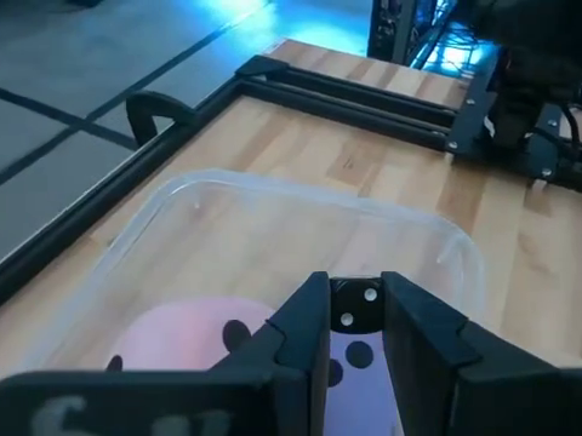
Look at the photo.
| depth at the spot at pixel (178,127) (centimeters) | 51 |
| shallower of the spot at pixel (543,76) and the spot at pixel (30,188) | spot at pixel (543,76) |
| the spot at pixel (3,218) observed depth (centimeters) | 163 |
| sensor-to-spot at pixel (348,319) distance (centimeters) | 10 |
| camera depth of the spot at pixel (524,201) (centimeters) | 42 |
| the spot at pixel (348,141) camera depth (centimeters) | 51 |
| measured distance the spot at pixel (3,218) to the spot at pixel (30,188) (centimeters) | 17 |
